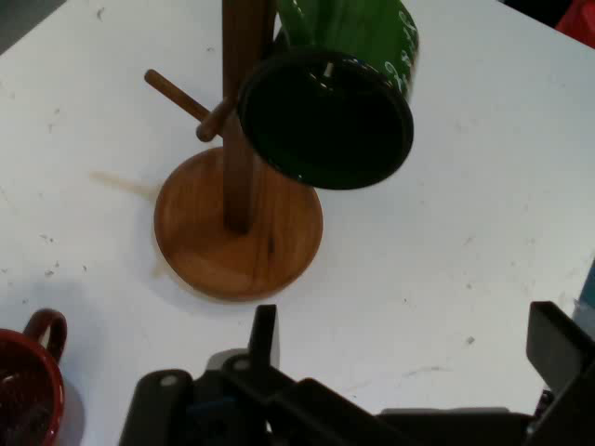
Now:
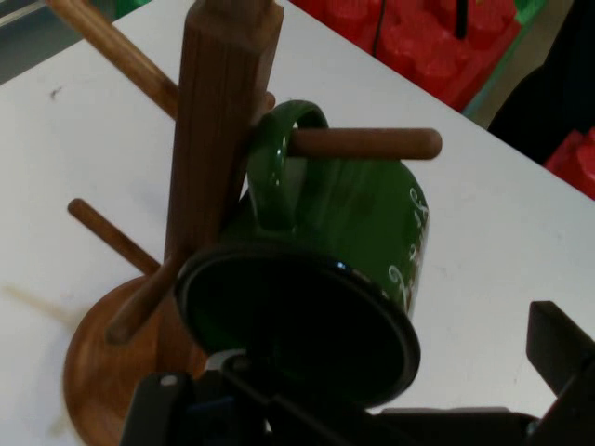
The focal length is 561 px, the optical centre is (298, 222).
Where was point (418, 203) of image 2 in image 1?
[407, 23]
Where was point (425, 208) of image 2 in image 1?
[413, 27]
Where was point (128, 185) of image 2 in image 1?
[176, 83]
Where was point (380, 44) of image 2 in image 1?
out of view
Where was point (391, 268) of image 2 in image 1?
[387, 63]
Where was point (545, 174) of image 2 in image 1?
[549, 29]
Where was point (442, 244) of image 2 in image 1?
[456, 102]
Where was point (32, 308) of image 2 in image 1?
[118, 186]
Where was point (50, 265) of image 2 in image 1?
[126, 153]
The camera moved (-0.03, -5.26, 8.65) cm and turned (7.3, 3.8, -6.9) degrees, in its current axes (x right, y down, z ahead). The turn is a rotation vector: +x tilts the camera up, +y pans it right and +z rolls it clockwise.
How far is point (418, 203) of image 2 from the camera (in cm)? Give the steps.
In image 1: (407, 23)
Lens distortion: small
With the camera's turn undone = (407, 23) rotated by (-7.3, -3.8, 6.9) degrees = (384, 114)
Parallax in y = 114 - 203 = -89 px
Pixels from centre = 114 - 222 = -108 px
Depth = (focal length × move down - pixels from centre × move ahead) / parallax = (561 × (-5.26) - (-108) × 8.65) / (-89) = (-2950.86 - (-934.2)) / (-89) = -2016.66 / (-89) = 22.7 cm
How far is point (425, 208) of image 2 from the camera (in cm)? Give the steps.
In image 1: (413, 27)
Lens distortion: small
With the camera's turn undone = (413, 27) rotated by (-7.3, -3.8, 6.9) degrees = (389, 118)
Parallax in y = 118 - 208 = -90 px
Pixels from centre = 118 - 222 = -104 px
Depth = (focal length × move down - pixels from centre × move ahead) / parallax = (561 × (-5.26) - (-104) × 8.65) / (-90) = (-2950.86 - (-899.6)) / (-90) = -2051.26 / (-90) = 22.8 cm
